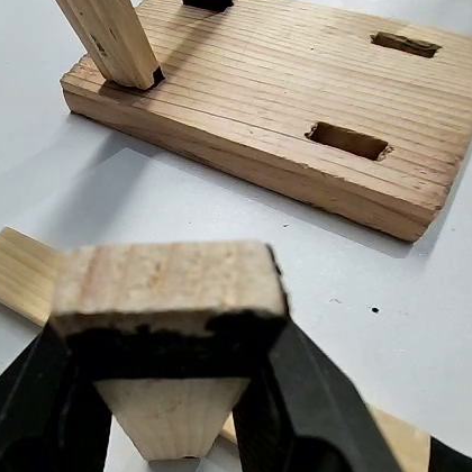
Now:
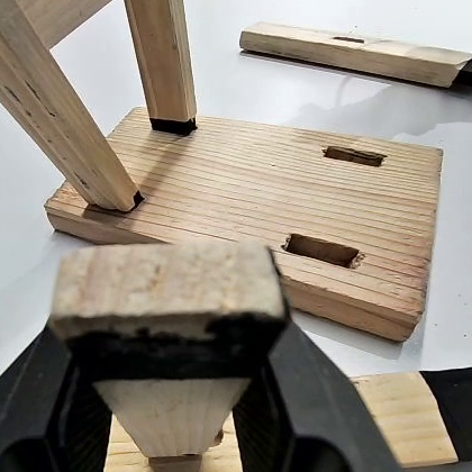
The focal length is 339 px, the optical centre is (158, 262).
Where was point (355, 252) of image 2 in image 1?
[384, 144]
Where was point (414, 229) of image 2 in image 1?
[453, 126]
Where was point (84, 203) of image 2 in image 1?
[102, 80]
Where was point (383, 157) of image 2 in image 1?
[437, 49]
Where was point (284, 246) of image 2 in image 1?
[308, 134]
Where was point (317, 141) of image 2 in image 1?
[367, 25]
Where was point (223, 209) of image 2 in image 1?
[248, 94]
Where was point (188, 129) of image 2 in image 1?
[223, 5]
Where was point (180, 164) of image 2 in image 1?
[209, 43]
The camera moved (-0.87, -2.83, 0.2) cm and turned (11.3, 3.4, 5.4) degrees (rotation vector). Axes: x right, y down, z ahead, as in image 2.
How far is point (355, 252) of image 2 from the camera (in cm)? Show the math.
Same point in image 1: (384, 144)
Lens distortion: small
Without the rotation = (384, 144) rotated by (-11.3, -3.4, -5.4) degrees = (338, 200)
Parallax in y = 200 - 252 = -52 px
Pixels from centre = 200 - 262 = -62 px
Depth = (focal length × move down - pixels from centre × move ahead) / parallax = (339 × (-2.83) - (-62) × 0.2) / (-52) = (-959.37 - (-12.4)) / (-52) = -946.97 / (-52) = 18.2 cm
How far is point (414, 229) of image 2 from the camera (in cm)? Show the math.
Same point in image 1: (453, 126)
Lens distortion: small
Without the rotation = (453, 126) rotated by (-11.3, -3.4, -5.4) degrees = (394, 180)
Parallax in y = 180 - 229 = -49 px
Pixels from centre = 180 - 262 = -82 px
Depth = (focal length × move down - pixels from centre × move ahead) / parallax = (339 × (-2.83) - (-82) × 0.2) / (-49) = (-959.37 - (-16.4)) / (-49) = -942.97 / (-49) = 19.2 cm
